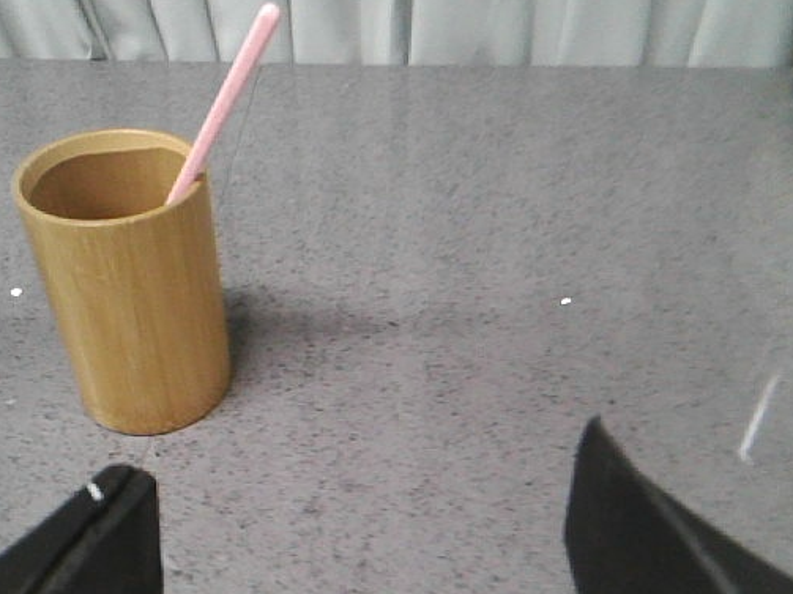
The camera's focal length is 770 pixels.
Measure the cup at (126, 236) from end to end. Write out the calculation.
True size ≈ 15.0 cm
Edge pixels: (92, 133), (189, 423)
Size in the image = √((189 - 92)² + (423 - 133)²) = 306 px
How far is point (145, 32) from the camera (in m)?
0.725
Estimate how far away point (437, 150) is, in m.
0.611
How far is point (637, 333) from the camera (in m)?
0.450
